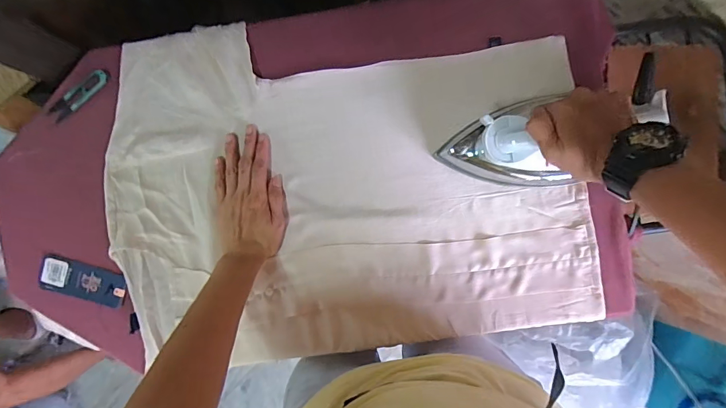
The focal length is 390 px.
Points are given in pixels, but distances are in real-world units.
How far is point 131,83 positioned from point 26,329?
1201mm

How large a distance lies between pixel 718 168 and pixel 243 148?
65.8 centimetres

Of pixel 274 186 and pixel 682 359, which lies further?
pixel 682 359

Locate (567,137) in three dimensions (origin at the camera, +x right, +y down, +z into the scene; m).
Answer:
(0.195, -0.063, 0.369)

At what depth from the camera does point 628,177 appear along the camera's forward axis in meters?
0.340

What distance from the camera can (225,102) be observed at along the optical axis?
51.9 centimetres

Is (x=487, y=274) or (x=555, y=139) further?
(x=487, y=274)

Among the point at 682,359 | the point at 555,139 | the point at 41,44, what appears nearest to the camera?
the point at 555,139

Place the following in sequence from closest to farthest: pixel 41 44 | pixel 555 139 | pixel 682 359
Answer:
pixel 555 139 < pixel 41 44 < pixel 682 359

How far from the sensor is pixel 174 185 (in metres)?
0.526

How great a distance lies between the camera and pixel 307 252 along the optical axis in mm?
526

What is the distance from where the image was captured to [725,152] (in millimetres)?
536

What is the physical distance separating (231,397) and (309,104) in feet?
3.868

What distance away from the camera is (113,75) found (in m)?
0.529

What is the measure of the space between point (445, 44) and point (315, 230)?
1.021 ft

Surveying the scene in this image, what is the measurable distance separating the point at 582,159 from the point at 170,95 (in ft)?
1.662

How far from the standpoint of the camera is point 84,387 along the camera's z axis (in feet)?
4.469

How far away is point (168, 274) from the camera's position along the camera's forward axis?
0.533 meters

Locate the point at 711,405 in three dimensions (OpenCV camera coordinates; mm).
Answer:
(823, 478, 913)

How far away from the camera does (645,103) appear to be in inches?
16.99

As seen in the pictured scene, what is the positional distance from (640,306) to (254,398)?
1.177m

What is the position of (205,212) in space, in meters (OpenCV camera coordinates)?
(-0.214, 0.011, 0.524)
